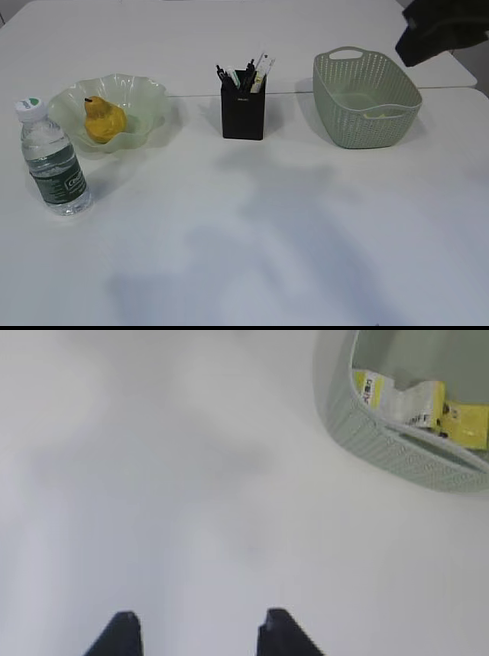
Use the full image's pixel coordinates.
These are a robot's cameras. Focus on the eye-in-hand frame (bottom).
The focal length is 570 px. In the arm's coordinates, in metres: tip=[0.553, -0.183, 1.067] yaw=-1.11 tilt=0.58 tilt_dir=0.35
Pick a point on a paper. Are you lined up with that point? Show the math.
Paper: pixel (416, 408)
Where the gripper would land: (159, 603)
Offset right in the image ≈ 0.194 m
Offset up in the image ≈ 0.147 m
Image right, in the arm's axes = (cos(yaw), sin(yaw)) = (cos(-1.11), sin(-1.11)) = (0.445, -0.896)
Image up, in the arm's axes = (-sin(yaw), cos(yaw)) = (0.896, 0.445)
Move = offset right × image right + offset up × image up = 0.194 × (0.445, -0.896) + 0.147 × (0.896, 0.445) = (0.218, -0.108) m
Goal = tip + move = (0.553, -0.183) + (0.218, -0.108) = (0.771, -0.291) m
Length of the move = √(0.218² + (-0.108)²) = 0.243 m
Lined up (within 0.02 m)? 0.243 ≥ 0.02, so no
